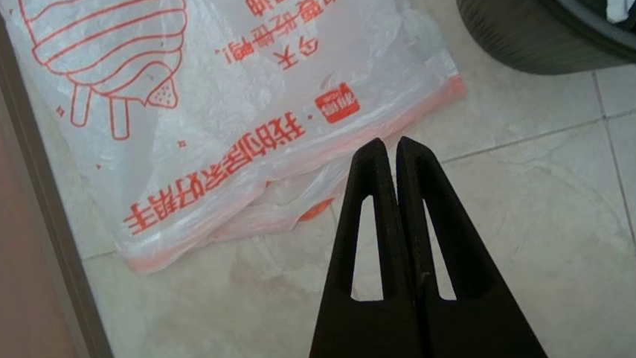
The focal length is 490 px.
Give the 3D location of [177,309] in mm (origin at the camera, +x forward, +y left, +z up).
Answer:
(571, 161, -151)

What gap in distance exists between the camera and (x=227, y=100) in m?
0.498

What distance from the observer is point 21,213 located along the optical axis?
536mm

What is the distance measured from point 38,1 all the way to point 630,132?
22.72 inches

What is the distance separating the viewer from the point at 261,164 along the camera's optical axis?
1.620 ft

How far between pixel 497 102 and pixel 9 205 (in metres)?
0.519

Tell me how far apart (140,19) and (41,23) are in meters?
0.081

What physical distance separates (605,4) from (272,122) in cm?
36.2

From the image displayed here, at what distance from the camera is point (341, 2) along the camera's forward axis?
18.26 inches

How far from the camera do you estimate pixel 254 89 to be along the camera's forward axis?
49.5 centimetres

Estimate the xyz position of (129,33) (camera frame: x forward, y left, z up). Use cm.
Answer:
(46.5, 17.5, 13.7)

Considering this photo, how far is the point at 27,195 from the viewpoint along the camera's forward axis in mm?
543

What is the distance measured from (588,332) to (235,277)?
0.393 meters

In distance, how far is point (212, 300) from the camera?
56.4 cm

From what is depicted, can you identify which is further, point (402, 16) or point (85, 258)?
point (85, 258)

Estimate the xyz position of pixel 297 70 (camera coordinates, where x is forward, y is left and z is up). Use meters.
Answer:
(0.484, 0.020, 0.108)

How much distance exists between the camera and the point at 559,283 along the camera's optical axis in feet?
1.659

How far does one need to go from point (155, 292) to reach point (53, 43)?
288mm

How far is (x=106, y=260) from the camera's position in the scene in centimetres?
57.6
